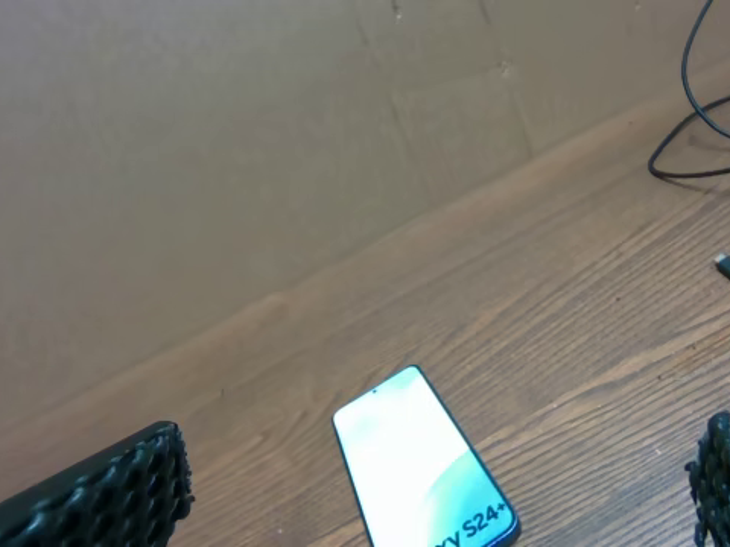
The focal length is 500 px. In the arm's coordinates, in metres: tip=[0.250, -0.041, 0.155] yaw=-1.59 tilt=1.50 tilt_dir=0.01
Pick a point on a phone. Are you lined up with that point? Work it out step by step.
Phone: at (432, 502)
Spot straight below the gripper: below the image
Offset right in the image ≈ -0.057 m
Offset up in the image ≈ 0.104 m
Image right, in the arm's axes = (cos(yaw), sin(yaw)) = (cos(-1.59), sin(-1.59)) = (-0.019, -1.000)
Image up, in the arm's axes = (-sin(yaw), cos(yaw)) = (1.000, -0.019)
Move = offset right * image right + offset up * image up = -0.057 * (-0.019, -1.000) + 0.104 * (1.000, -0.019) = (0.105, 0.055) m
Goal = tip + move = (0.250, -0.041) + (0.105, 0.055) = (0.355, 0.014) m
Length of the move = sqrt(0.105^2 + 0.055^2) = 0.119 m
Lined up (within 0.02 m)? 0.119 >= 0.02, so no
